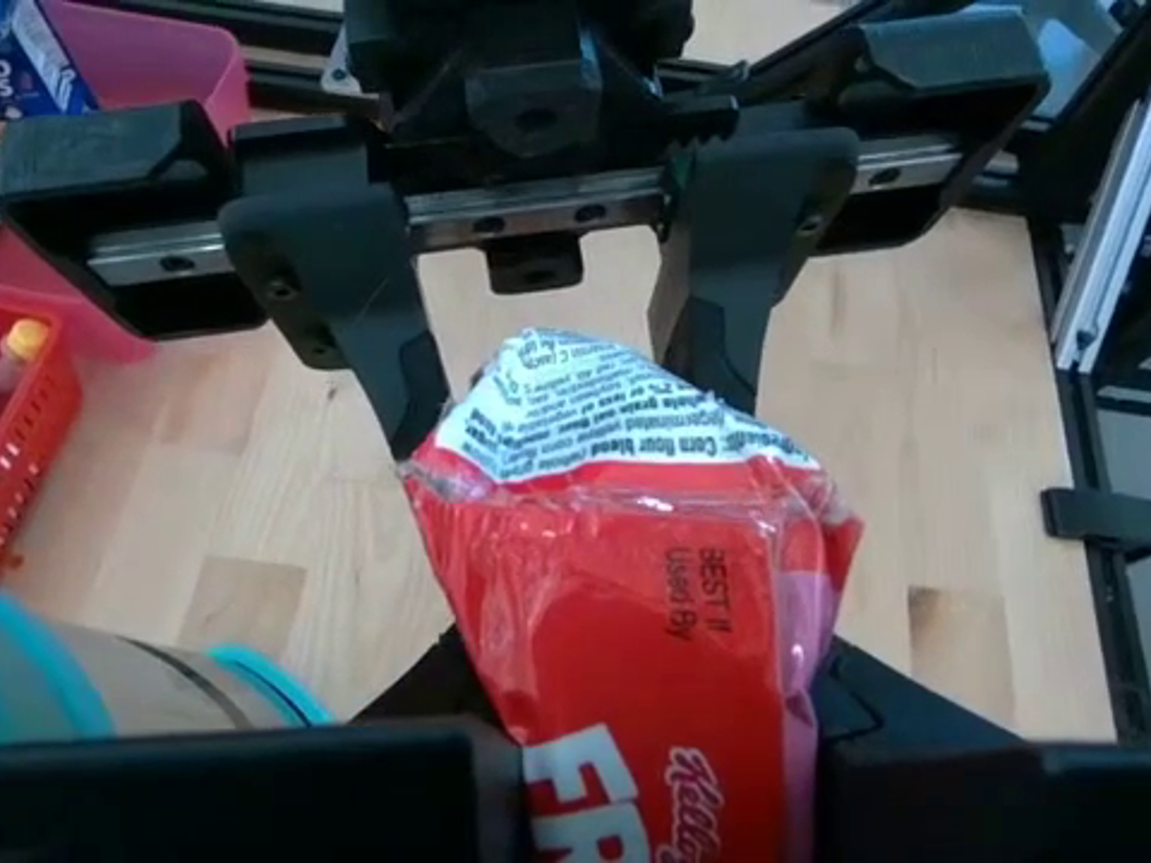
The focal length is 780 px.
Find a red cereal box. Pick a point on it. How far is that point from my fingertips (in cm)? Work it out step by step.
Where the fingertips would meet: at (620, 575), depth ≈ 11.0 cm
Red cereal box: at (641, 528), depth ≈ 6.5 cm
Forward = object depth − fingertip depth = 6.5 − 11.0 = -4.5 cm
Right of the fingertips ≈ -0.2 cm
Down from the fingertips ≈ -1.2 cm
Total distance = √(forward² + right² + down²) = √((-4.5)² + (-0.2)² + (-1.2)²) = 4.7 cm
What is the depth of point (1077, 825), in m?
0.036
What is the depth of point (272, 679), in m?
0.326
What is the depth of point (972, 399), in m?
0.419
